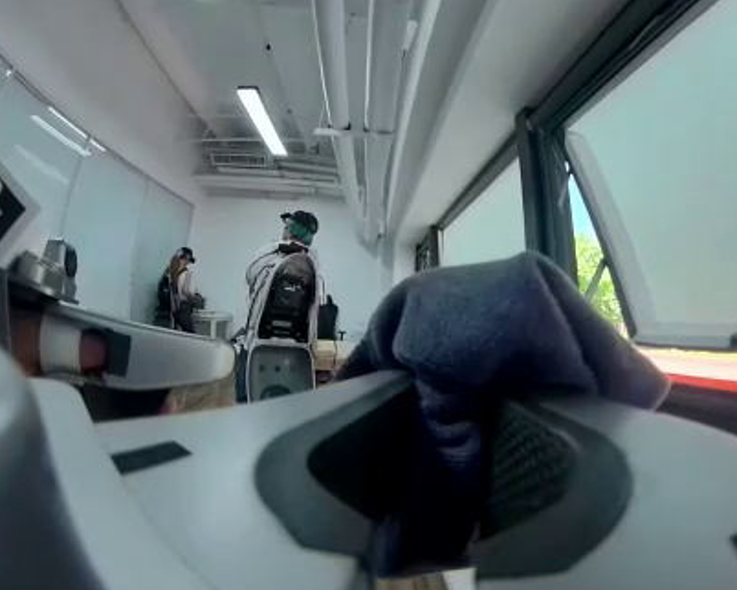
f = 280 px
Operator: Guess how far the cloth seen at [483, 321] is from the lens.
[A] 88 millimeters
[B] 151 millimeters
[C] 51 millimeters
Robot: A
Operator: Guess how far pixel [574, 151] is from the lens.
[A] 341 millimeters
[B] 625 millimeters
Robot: B
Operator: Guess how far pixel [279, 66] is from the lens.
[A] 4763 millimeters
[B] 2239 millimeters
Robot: B
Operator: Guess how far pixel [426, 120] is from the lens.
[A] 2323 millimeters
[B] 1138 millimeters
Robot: B
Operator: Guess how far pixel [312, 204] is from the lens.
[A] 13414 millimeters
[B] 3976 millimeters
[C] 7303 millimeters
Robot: B
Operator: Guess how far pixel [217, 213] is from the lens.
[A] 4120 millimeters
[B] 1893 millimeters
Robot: A
